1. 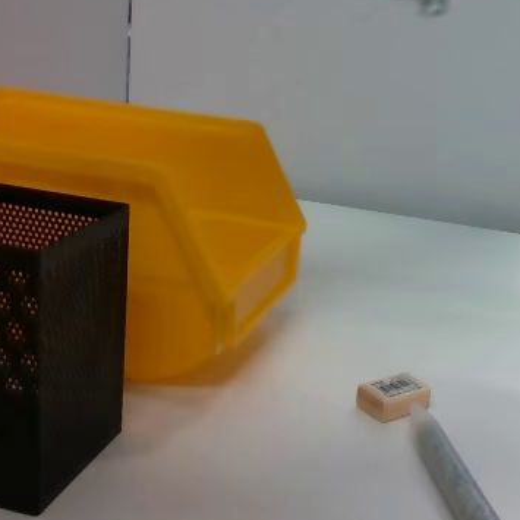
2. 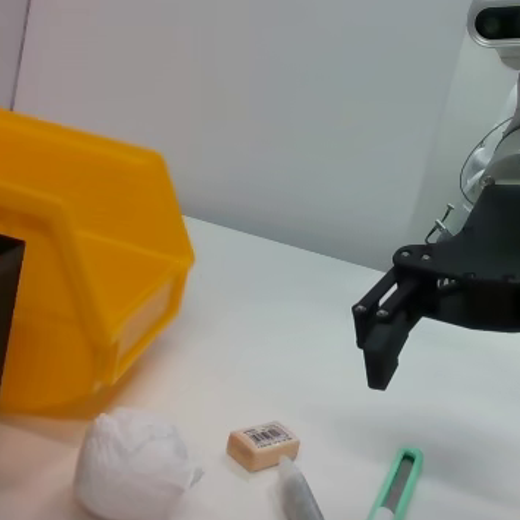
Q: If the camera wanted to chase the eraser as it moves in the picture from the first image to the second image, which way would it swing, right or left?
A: left
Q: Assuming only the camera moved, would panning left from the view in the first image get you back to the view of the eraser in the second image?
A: no
